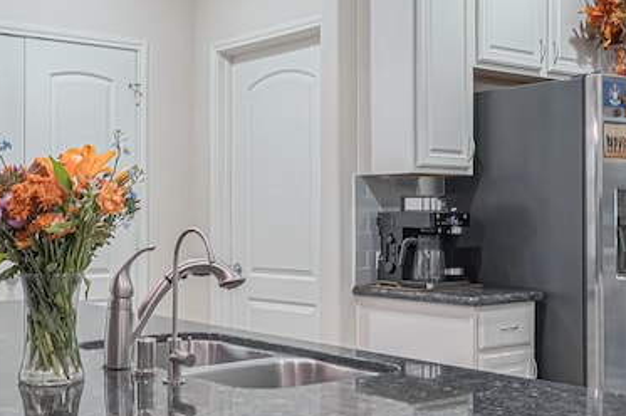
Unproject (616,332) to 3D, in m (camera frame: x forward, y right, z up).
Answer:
(3.75, 1.18, -0.49)

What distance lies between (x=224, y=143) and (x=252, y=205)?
37 cm

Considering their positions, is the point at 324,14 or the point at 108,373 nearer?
the point at 108,373

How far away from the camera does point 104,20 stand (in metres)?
4.57

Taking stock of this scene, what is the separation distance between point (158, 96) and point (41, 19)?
0.73 m

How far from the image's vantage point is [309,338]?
4.38 m

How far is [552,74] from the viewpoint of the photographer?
4.44 m

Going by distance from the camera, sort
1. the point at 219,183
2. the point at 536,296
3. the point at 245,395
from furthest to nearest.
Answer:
the point at 219,183
the point at 536,296
the point at 245,395

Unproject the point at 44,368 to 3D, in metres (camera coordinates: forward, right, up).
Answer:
(1.71, -0.50, -0.30)

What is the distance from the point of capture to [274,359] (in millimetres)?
2223

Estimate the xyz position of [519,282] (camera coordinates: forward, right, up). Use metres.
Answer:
(3.94, 0.85, -0.31)

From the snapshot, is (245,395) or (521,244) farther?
(521,244)

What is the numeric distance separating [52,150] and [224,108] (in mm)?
912

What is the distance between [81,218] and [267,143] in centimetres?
295

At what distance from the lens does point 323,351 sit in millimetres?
2210

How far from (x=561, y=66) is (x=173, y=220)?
2055mm

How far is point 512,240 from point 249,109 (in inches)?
59.6

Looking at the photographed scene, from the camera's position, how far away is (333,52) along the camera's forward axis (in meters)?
4.01

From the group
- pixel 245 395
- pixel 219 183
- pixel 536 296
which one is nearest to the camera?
pixel 245 395

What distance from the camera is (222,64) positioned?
189 inches

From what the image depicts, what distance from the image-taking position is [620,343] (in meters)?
3.76

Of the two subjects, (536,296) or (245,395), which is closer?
(245,395)

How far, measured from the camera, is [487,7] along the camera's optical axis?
408cm
